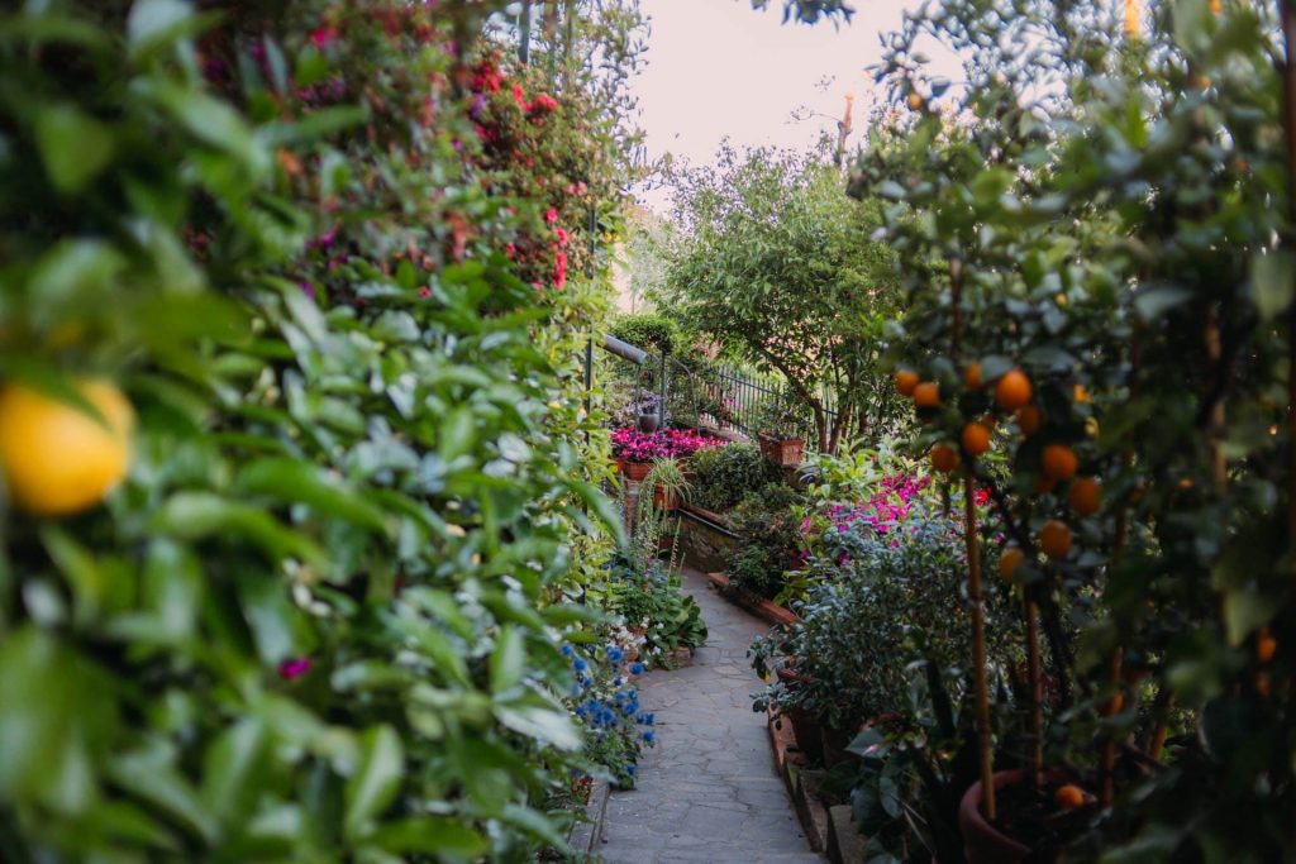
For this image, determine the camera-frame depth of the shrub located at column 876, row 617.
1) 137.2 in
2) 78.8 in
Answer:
1
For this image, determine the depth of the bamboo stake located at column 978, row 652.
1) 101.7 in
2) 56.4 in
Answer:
1
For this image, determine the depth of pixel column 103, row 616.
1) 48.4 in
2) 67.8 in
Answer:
2
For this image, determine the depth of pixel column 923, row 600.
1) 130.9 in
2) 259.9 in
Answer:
1
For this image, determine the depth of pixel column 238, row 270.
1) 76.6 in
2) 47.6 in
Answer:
1
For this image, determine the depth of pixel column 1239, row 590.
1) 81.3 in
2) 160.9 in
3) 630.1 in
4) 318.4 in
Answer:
1
